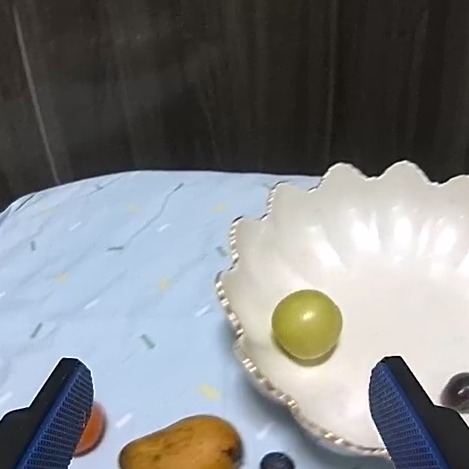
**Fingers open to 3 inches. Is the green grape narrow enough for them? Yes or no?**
Yes.

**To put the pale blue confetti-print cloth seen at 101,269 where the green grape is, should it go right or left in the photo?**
Right.

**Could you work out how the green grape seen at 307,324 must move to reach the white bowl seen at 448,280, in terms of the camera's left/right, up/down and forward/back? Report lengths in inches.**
Right by 5.5 inches, up by 0.8 inches, forward by 3.0 inches.

